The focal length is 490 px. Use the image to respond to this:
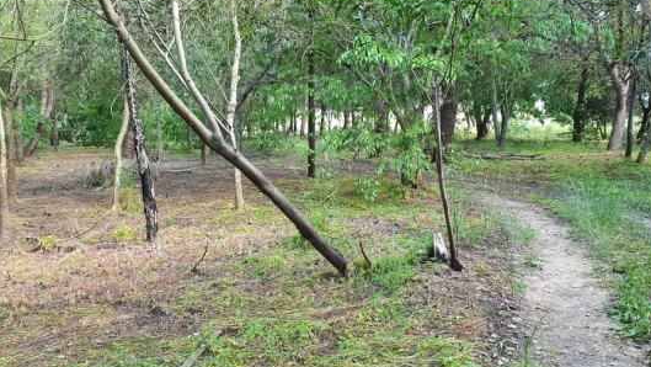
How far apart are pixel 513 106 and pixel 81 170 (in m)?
18.7

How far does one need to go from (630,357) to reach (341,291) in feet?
7.47

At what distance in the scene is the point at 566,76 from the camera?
1881 centimetres

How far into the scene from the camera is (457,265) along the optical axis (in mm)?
4752

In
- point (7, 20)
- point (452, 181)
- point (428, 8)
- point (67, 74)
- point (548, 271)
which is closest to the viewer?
point (428, 8)

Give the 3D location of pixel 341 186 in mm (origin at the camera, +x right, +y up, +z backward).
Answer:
(352, -68, -10818)

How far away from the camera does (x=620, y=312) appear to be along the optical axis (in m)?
3.81

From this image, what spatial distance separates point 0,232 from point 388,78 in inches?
246

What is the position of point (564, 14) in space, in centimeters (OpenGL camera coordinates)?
(419, 297, -868)

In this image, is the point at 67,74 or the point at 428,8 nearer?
the point at 428,8

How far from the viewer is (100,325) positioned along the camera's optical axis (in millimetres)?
4068

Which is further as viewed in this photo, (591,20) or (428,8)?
(591,20)

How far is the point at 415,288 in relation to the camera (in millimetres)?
4300

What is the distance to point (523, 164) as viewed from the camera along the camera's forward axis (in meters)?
15.5

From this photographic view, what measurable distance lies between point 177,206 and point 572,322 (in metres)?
7.76

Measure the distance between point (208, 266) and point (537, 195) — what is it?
6819 millimetres

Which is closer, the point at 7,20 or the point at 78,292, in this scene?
the point at 78,292

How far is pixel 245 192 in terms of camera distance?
11065 mm

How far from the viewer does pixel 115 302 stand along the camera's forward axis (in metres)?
4.60

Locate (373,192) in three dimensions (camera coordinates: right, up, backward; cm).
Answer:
(79, -15, -813)

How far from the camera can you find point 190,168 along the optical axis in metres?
16.6

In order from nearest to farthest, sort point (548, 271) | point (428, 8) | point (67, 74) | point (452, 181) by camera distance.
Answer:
1. point (428, 8)
2. point (548, 271)
3. point (452, 181)
4. point (67, 74)

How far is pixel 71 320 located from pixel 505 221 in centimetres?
574
